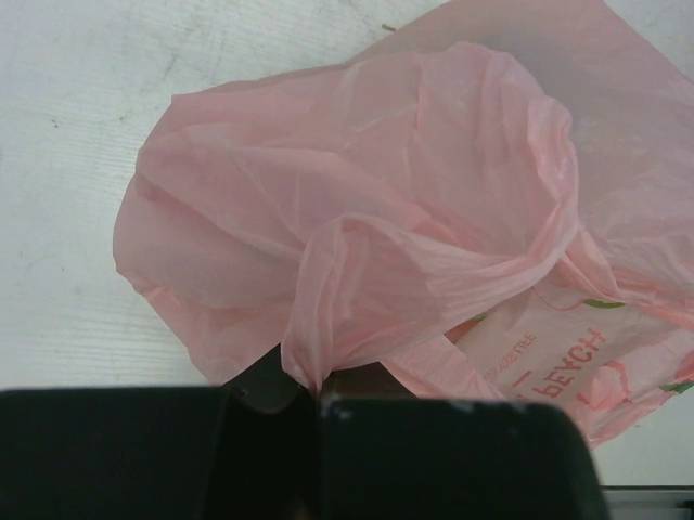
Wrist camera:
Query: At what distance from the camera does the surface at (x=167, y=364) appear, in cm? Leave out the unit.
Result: 28.5
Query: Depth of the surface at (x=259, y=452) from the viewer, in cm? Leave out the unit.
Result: 4.9
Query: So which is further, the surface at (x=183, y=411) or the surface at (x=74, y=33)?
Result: surface at (x=74, y=33)
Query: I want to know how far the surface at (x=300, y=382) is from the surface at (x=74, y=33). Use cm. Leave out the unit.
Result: 29.2
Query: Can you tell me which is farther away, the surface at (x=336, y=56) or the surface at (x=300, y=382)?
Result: surface at (x=336, y=56)
